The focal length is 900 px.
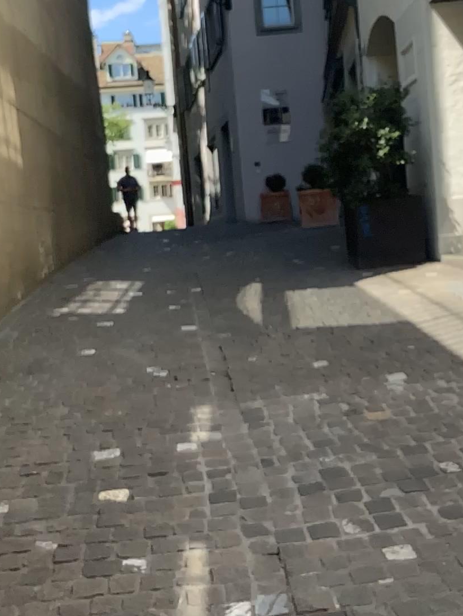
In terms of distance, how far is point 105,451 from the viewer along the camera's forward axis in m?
3.80

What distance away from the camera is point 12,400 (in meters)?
4.56

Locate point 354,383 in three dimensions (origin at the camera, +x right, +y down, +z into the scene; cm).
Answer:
(61, 37, 443)

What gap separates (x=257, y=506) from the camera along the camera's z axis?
320 cm

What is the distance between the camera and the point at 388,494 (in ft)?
10.4

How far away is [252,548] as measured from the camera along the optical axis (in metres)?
2.90

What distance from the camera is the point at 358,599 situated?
255cm

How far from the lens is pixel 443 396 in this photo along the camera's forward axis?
410 centimetres

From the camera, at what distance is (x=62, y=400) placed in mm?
4510

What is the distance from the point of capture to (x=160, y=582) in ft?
8.97
